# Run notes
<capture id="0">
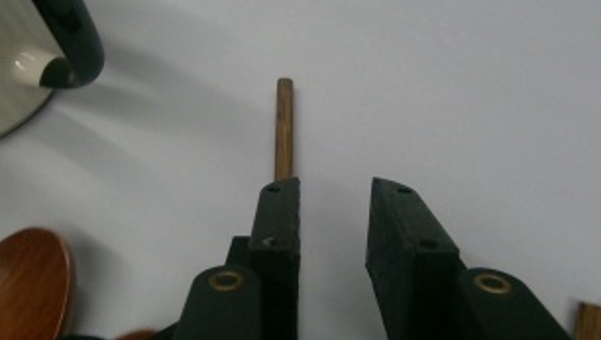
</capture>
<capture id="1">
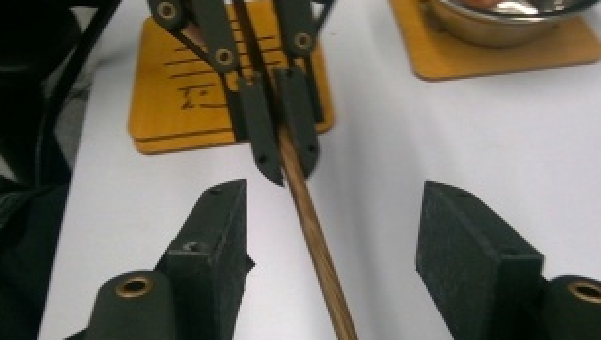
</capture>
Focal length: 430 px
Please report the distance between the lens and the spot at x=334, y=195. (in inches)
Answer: It's 10.4 inches away.
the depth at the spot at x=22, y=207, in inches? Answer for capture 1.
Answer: Somewhere near 13.7 inches.
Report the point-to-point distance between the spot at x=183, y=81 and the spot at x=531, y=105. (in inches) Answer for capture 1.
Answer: Around 9.7 inches, point to point.
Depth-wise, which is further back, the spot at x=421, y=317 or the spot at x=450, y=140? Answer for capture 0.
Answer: The spot at x=450, y=140.
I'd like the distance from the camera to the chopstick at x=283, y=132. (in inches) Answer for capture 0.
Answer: About 6.2 inches from the camera.
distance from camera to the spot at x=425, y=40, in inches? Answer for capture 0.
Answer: About 7.3 inches.
